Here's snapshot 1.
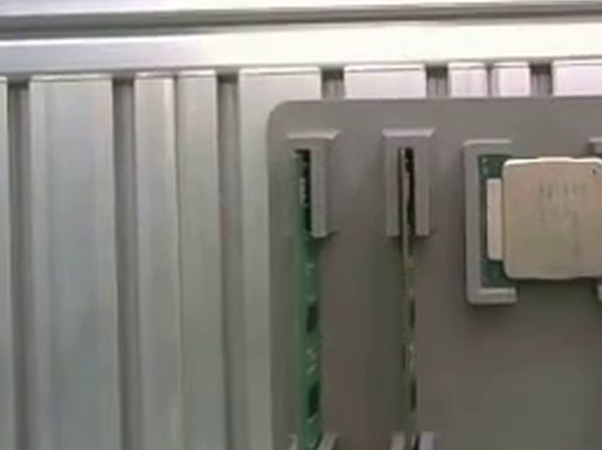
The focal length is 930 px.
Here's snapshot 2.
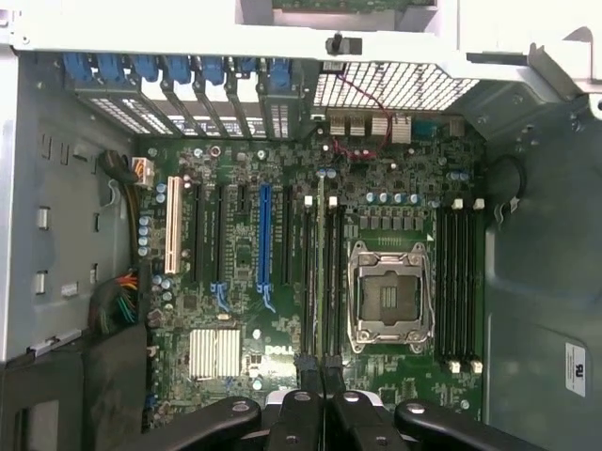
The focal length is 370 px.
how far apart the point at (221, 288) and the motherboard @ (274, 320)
58 millimeters
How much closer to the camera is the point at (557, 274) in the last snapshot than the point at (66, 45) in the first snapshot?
110 millimeters
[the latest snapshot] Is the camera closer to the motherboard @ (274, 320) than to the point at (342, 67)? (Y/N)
N
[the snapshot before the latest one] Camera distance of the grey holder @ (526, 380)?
340 millimeters
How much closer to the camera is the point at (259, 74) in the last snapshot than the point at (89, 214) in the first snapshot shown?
135 millimeters
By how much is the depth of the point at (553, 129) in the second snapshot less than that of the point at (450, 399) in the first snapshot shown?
91 millimeters
